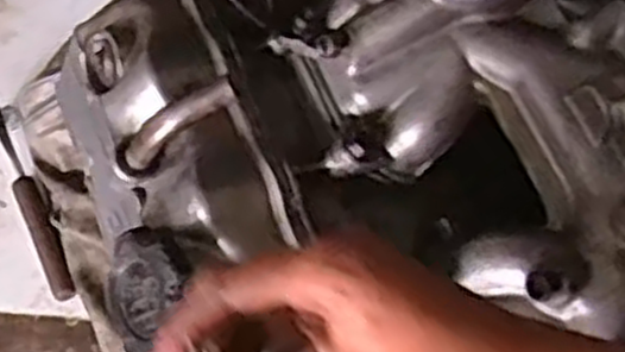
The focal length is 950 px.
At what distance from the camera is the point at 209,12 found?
0.490 m

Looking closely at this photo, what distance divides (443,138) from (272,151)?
0.081 metres

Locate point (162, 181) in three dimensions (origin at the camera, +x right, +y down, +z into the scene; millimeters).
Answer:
(-74, 3, 466)

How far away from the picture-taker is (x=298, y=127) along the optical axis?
1.607 feet

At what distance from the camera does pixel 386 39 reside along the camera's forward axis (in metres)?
0.460

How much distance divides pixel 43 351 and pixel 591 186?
44.4 centimetres

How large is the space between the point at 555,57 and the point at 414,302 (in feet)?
0.525

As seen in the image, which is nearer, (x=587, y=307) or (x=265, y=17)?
(x=587, y=307)

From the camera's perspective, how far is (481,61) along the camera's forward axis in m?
0.458

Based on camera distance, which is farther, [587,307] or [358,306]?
[587,307]

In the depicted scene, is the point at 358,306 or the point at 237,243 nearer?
the point at 358,306

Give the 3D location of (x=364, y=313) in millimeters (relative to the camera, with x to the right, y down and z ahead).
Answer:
(16, 45, 333)

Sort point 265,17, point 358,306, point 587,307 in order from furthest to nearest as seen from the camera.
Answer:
point 265,17 > point 587,307 > point 358,306

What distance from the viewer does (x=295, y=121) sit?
49.1 cm

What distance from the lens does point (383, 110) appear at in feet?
1.564

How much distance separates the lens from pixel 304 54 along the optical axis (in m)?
0.488

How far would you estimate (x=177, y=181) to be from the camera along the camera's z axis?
459 millimetres

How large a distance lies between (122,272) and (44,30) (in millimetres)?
407

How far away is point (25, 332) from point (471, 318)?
46.4 cm

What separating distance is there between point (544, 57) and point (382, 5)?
0.254 feet

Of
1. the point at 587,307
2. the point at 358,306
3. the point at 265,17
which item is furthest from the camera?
the point at 265,17

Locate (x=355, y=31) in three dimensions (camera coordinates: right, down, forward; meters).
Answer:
(0.021, -0.070, 0.466)

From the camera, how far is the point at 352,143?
0.462 m
